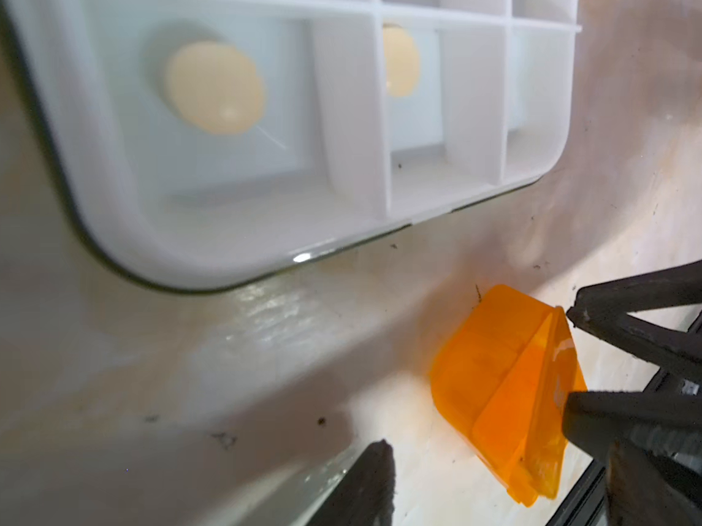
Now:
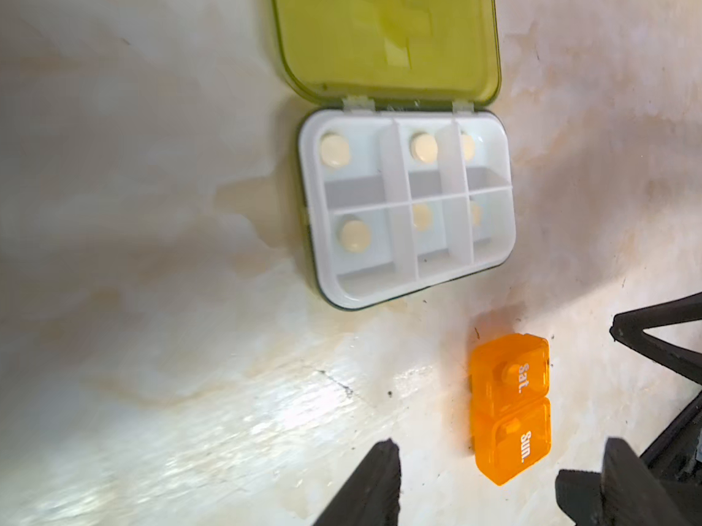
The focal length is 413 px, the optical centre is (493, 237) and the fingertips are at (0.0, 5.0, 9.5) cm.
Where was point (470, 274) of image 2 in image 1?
[488, 198]
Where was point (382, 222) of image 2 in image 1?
[289, 58]
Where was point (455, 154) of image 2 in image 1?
out of view
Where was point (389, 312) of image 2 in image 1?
[321, 276]
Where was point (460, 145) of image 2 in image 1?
out of view
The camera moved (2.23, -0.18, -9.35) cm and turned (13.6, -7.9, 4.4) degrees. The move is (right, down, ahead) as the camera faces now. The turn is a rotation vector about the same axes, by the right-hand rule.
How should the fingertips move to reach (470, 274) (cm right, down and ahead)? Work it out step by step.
In image 1: (488, 198)
Lens distortion: small
With the camera's turn undone = (488, 198) rotated by (-13.6, 7.9, -4.4) degrees = (546, 295)
Shift in x = 546 - 470 = 76 px
Pixels from centre = 546 - 493 = 53 px
Depth = (focal length * move right - pixels from centre * move ahead) / shift = (413 * 2.23 - 53 * (-9.35)) / 76 = (920.99 - (-495.55)) / 76 = 1416.54 / 76 = 18.6 cm
Right of the camera ~ -1.0 cm
Down from the camera ~ 1.5 cm
Offset = (right, down, depth) - fingertips = (-1.0, 1.5, 18.6) - (0.0, 5.0, 9.5) = (-1.0, -3.5, 9.1) cm
Would closing now pinch that exact spot? no
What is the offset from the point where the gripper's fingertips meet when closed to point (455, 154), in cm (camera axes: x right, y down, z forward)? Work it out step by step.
In image 1: out of view, so can't triangulate
Estimated depth ~ 17.6 cm
Right of the camera ~ -1.6 cm
Down from the camera ~ -3.3 cm
Offset = (right, down, depth) - fingertips = (-1.6, -3.3, 17.6) - (0.0, 5.0, 9.5) = (-1.6, -8.3, 8.1) cm
Would closing now pinch that exact spot? no
